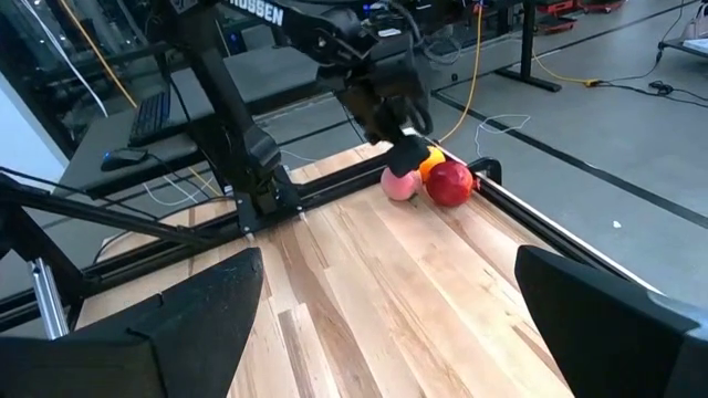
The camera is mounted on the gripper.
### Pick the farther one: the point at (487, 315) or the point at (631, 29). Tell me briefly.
The farther one is the point at (631, 29).

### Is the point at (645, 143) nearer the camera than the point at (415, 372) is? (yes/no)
no

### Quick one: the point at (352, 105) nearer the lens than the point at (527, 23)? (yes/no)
yes

